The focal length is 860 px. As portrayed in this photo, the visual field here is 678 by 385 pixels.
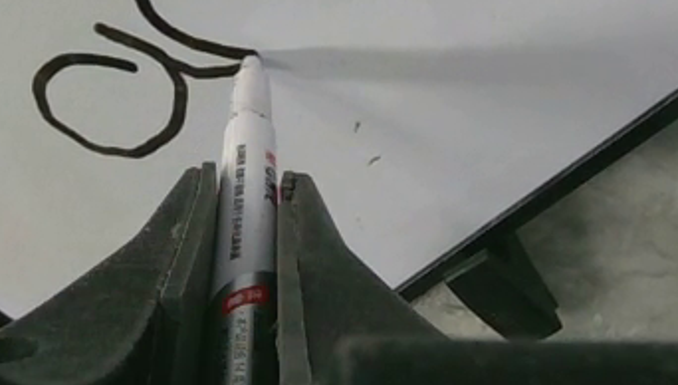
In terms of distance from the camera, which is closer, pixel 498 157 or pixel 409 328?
pixel 409 328

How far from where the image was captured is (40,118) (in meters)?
0.198

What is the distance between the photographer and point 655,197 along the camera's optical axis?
21.9cm

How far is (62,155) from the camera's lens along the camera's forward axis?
205 mm

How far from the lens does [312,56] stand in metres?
0.186

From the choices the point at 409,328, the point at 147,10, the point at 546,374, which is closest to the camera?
the point at 546,374

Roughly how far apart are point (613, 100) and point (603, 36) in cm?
1.6

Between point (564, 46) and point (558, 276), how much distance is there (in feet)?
0.235

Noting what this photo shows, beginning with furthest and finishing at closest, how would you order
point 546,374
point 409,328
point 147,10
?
point 147,10 > point 409,328 > point 546,374

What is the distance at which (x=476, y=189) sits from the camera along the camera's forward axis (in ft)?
0.674

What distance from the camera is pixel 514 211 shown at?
0.686 ft

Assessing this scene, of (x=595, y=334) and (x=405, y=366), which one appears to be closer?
(x=405, y=366)

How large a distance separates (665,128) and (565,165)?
0.023 metres

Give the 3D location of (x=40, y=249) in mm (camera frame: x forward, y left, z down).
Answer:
(222, 77, 14)

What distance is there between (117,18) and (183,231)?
8.9 cm

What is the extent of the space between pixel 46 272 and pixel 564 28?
0.144m

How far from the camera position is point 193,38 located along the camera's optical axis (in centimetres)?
18.5

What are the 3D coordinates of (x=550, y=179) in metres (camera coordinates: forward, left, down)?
(0.204, -0.048, -0.003)

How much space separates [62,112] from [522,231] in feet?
0.400

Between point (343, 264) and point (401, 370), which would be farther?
point (343, 264)

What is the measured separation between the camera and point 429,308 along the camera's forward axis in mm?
239

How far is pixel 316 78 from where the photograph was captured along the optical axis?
0.622ft

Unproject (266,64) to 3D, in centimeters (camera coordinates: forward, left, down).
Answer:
(18.8, 1.6, -2.8)
